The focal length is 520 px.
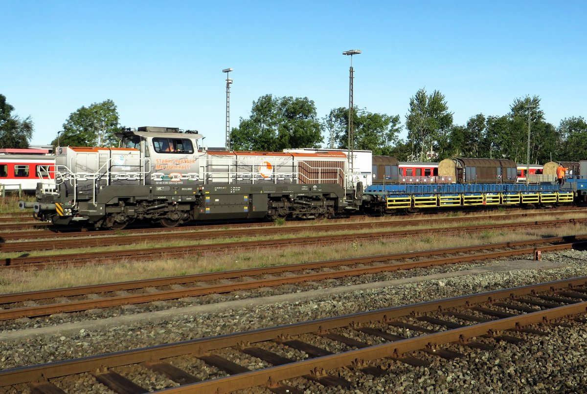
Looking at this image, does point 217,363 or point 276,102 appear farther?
point 276,102

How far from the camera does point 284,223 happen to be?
22.4m

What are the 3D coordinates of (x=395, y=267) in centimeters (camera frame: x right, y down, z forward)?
(246, 170, 1261)

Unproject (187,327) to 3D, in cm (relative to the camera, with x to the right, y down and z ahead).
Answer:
(-158, 195, 778)

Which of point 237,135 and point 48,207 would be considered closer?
point 48,207

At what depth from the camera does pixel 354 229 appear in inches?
824

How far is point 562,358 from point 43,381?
19.6 ft

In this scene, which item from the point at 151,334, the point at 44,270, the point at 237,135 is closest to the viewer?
the point at 151,334

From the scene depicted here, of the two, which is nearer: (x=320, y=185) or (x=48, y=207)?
(x=48, y=207)

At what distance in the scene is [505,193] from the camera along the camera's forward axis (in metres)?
32.1

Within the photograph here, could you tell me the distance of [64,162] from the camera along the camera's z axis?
1794 centimetres

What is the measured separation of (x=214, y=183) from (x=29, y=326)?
12.7 m

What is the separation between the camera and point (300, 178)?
2320cm

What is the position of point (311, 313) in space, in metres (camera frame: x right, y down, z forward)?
(0.29, 1.91, 8.51)

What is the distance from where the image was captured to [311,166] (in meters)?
23.4

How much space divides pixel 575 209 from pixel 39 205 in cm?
2975

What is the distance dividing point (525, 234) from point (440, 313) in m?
12.9

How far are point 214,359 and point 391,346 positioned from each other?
2102 mm

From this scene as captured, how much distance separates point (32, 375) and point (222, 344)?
208 cm

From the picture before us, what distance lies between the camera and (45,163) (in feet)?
125

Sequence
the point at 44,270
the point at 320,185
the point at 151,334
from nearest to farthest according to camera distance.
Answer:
the point at 151,334
the point at 44,270
the point at 320,185

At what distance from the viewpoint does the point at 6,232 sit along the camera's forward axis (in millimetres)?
18094

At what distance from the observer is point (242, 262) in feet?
43.9
